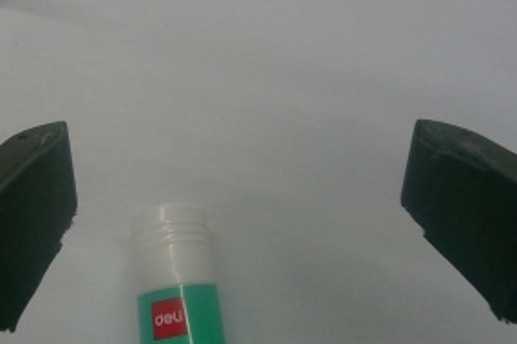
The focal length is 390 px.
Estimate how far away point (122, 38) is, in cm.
19.5
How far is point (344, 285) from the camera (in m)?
0.134
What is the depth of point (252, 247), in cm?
14.2
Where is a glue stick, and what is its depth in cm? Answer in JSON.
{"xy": [178, 301], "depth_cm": 11.1}
